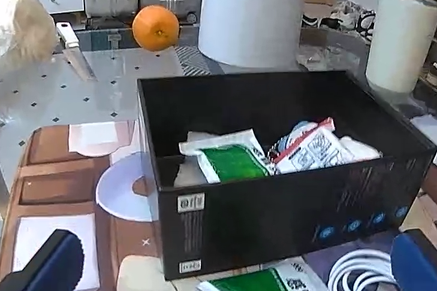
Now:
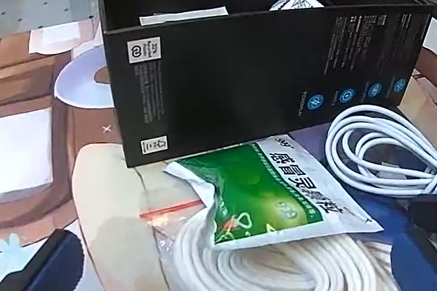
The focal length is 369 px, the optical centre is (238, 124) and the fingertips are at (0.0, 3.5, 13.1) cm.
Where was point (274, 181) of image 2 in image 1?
out of view
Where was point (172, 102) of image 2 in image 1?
[208, 236]
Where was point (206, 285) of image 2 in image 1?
out of view
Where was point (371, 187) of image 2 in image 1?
out of view
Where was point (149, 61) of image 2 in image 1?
[194, 211]
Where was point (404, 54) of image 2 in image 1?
[407, 188]
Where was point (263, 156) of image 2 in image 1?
[280, 282]
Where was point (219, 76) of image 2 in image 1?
[249, 219]
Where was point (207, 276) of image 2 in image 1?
out of view
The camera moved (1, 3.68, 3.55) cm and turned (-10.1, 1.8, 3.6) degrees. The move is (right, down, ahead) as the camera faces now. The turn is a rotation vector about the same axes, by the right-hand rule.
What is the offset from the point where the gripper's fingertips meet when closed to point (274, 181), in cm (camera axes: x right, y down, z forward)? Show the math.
Same point in image 1: out of view, so can't triangulate
Depth by eye ≈ 14.6 cm
Right of the camera = (x - centre x) · depth / focal length = (274 - 238) · 14.6 / 369 = 1.4 cm
Down from the camera = (y - centre y) · depth / focal length = (181 - 124) · 14.6 / 369 = 2.3 cm
From the fingertips = (right, down, depth) - fingertips = (1.4, 2.3, 14.6) - (0.0, 3.5, 13.1) = (1.4, -1.2, 1.5) cm
Would the fingertips close on that exact spot? no
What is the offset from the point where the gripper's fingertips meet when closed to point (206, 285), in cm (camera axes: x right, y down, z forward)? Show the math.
Same point in image 1: out of view, so can't triangulate
Depth by eye ≈ 11.3 cm
Right of the camera ≈ -1.1 cm
Down from the camera ≈ 5.3 cm
From the fingertips = (right, down, depth) - fingertips = (-1.1, 5.3, 11.3) - (0.0, 3.5, 13.1) = (-1.1, 1.8, -1.8) cm
Would the fingertips close on that exact spot? maybe
